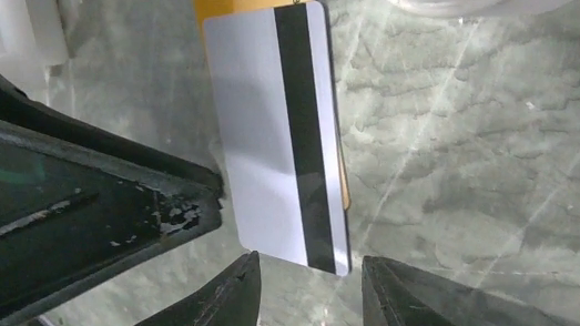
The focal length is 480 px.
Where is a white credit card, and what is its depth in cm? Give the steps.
Location: (265, 44)
Opposite edges: (264, 9), (289, 260)
Apparent size = √((289 − 264)² + (260 − 9)²) = 252 px
Physical size ≈ 8.6 cm
Depth = focal length × physical size / apparent size = 480 × 8.6 / 252 = 16.4 cm
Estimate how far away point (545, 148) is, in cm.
10.7
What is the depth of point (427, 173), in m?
0.13
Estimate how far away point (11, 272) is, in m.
0.13
